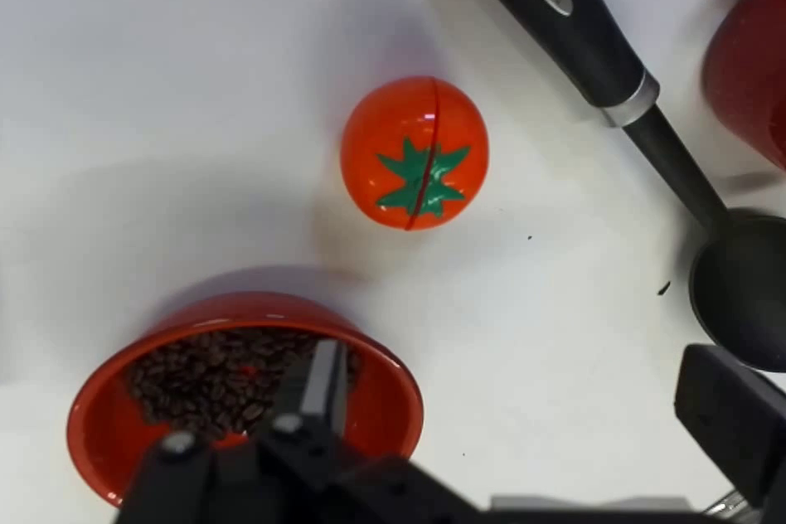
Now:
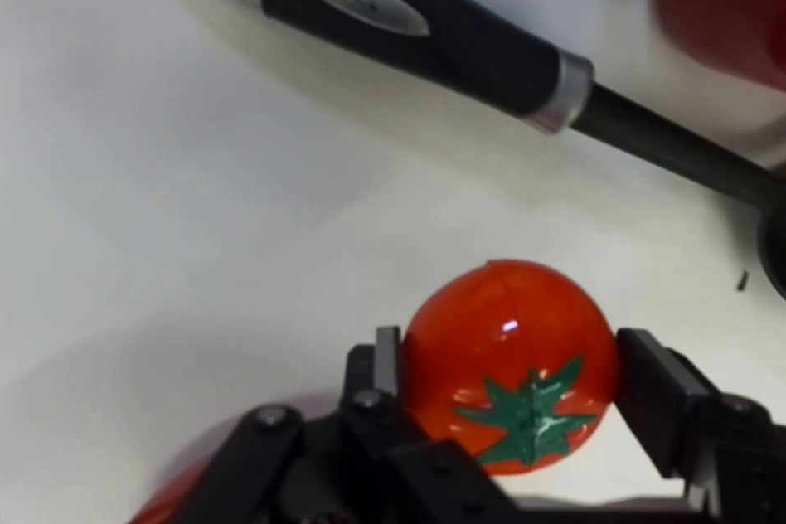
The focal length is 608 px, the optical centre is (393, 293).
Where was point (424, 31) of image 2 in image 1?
[567, 13]
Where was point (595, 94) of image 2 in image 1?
[650, 112]
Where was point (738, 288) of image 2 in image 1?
[658, 293]
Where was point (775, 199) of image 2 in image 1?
[721, 232]
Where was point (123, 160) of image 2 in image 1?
[272, 16]
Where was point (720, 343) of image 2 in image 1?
[629, 330]
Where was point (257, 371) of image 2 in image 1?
[291, 234]
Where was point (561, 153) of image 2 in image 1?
[594, 145]
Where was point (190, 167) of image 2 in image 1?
[322, 44]
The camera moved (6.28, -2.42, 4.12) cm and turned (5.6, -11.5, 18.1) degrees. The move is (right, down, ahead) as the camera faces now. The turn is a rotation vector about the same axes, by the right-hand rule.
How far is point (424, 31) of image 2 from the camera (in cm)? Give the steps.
Match in image 1: (567, 13)
Lens distortion: small
With the camera's turn undone = (567, 13) rotated by (-5.6, 11.5, -18.1) degrees = (603, 7)
Disparity in x = 603 − 424 = 179 px
Pixels from centre = 603 − 393 = 210 px
Depth = (focal length × move right − pixels from centre × move ahead) ÷ disparity = (608 × 6.28 − 210 × 4.12) ÷ 179 = (3818.24 − 865.2) ÷ 179 = 2953.04 ÷ 179 = 16.5 cm
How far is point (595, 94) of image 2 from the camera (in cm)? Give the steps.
Match in image 1: (650, 112)
Lens distortion: small
With the camera's turn undone = (650, 112) rotated by (-5.6, 11.5, -18.1) degrees = (728, 65)
Disparity in x = 728 − 595 = 133 px
Pixels from centre = 728 − 393 = 335 px
Depth = (focal length × move right − pixels from centre × move ahead) ÷ disparity = (608 × 6.28 − 335 × 4.12) ÷ 133 = (3818.24 − 1380.2) ÷ 133 = 2438.04 ÷ 133 = 18.3 cm
